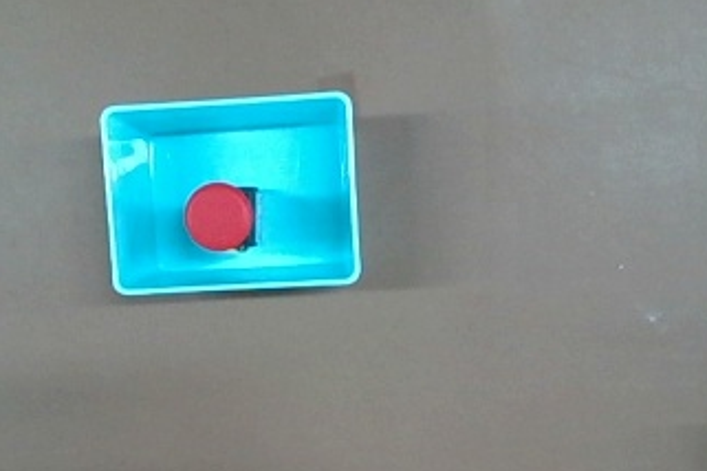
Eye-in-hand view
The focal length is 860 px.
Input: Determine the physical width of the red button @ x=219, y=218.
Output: Best guess: 0.038 m.
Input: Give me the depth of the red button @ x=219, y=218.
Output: Its depth is about 0.481 m.
